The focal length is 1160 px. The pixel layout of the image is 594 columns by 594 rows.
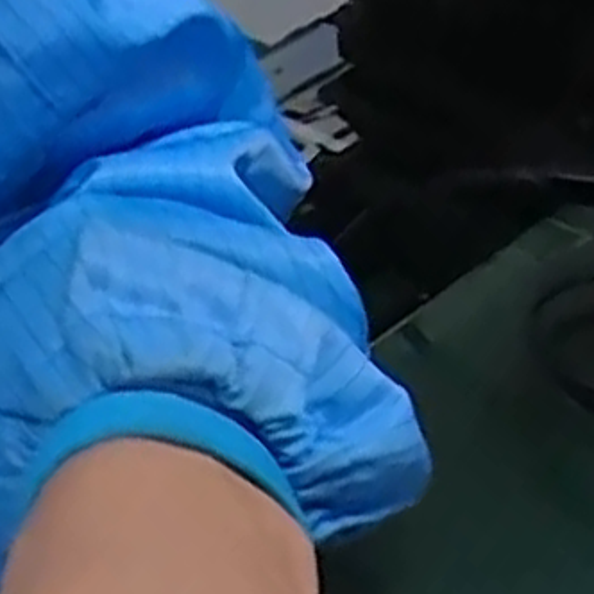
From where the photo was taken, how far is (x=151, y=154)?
305mm

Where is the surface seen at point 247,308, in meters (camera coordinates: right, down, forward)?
(-0.010, 0.002, 0.234)

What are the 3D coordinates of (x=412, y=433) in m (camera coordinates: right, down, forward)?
(0.024, 0.029, 0.244)

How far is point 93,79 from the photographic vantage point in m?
0.28

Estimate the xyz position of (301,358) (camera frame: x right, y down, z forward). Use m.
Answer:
(0.001, 0.012, 0.232)

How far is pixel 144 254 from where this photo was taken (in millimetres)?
231

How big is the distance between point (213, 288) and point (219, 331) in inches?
0.44

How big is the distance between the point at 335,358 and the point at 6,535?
0.07 meters

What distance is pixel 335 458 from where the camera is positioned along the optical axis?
0.765 ft

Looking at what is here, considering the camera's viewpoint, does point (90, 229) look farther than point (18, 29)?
No

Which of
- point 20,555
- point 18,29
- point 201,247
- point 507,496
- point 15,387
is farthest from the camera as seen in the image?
point 507,496

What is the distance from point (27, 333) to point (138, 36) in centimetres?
10.2

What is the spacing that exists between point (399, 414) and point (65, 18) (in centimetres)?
12.3

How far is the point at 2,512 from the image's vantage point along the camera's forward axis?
22.1 cm

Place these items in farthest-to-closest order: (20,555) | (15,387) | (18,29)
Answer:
1. (18,29)
2. (15,387)
3. (20,555)

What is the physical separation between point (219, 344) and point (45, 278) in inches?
1.38

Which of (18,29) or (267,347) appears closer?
(267,347)

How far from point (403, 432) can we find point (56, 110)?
11.8 cm

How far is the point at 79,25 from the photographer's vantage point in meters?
0.28

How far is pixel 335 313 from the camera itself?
0.803 feet

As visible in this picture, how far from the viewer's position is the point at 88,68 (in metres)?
0.28

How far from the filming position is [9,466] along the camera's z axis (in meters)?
0.22

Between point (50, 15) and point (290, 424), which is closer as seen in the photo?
point (290, 424)
